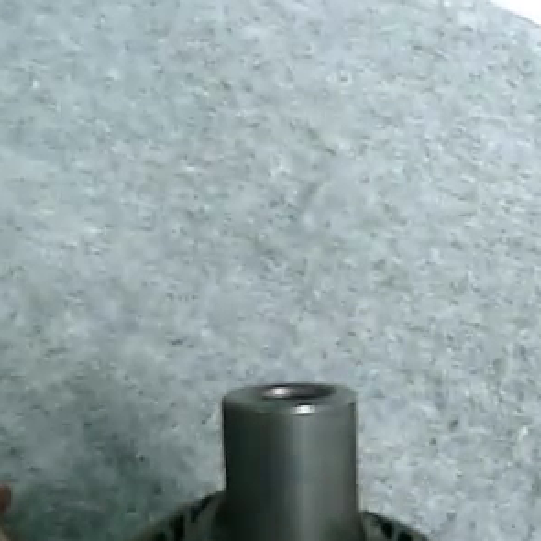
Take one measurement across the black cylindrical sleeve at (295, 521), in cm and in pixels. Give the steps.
Actual size ≈ 2.0 cm
Edges: (223, 527), (362, 517)
Size in pixels = √((362 − 223)² + (527 − 517)²) = 139 px
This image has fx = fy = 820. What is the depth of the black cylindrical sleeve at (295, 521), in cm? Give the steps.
Distance from the camera = focal length × actual size ÷ size in pixels = 820 × 2.0 ÷ 139 = 11.8 cm
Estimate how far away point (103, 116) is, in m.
0.269
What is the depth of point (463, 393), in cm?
23.5
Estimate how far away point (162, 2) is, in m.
0.322
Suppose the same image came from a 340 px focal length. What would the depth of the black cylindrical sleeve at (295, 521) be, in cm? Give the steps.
Distance from the camera = focal length × actual size ÷ size in pixels = 340 × 2.0 ÷ 139 = 4.9 cm
